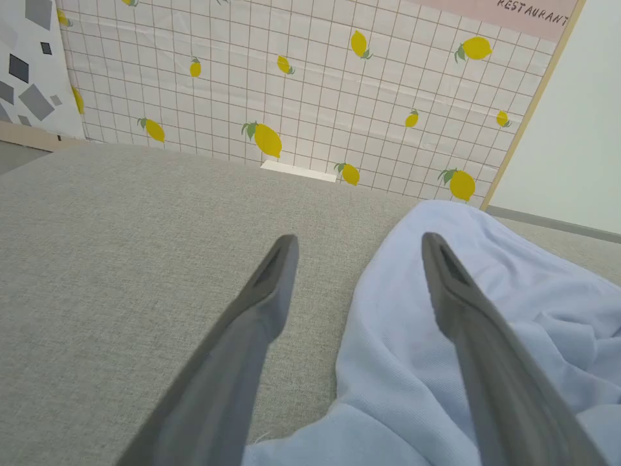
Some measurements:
Checking: how far is point 105,352 from my camera right now?
Looks like 0.199 m.
Where in the image do you see a lemon-patterned panel, and how far from the camera (in meters)?
323,85, 0.813 m
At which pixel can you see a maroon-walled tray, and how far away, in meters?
There isn't a maroon-walled tray in this view.
